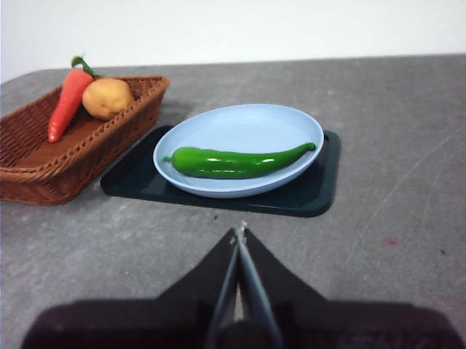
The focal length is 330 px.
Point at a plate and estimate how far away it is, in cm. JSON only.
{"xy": [245, 127], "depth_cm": 45.4}
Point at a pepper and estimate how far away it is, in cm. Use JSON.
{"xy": [193, 161], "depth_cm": 36.0}
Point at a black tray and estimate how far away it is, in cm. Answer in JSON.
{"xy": [306, 196], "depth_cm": 32.6}
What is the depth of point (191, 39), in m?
0.757
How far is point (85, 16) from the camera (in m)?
0.797
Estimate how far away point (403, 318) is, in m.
0.055
